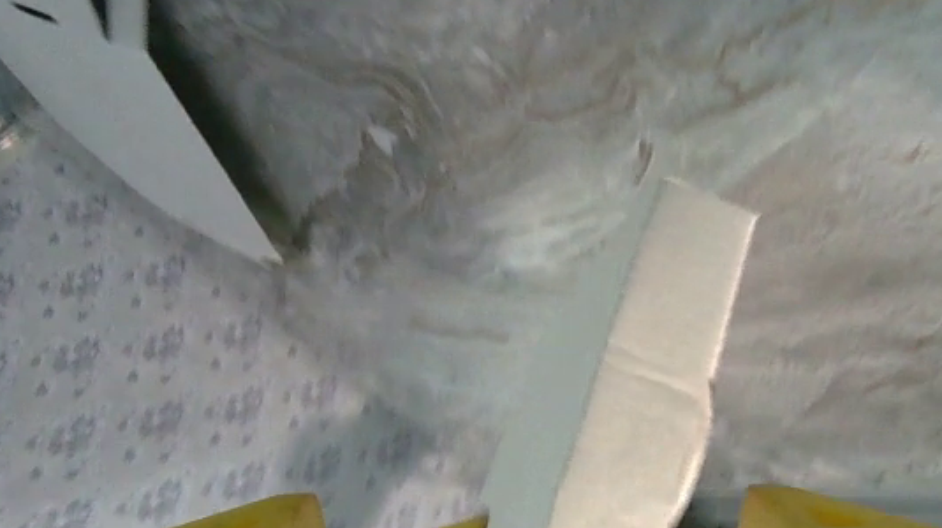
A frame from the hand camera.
Using clock directions with 12 straight ahead, is the blank located at (85, 69) nearer 3 o'clock or 9 o'clock for someone behind the camera facing the same way?
9 o'clock
Which direction, left or right, would a camera pan that heads toward the blank located at (85, 69)?
left
To remove the part of the box located at (636, 402) from the shot by discarding one half, left or right, which half goes?
right
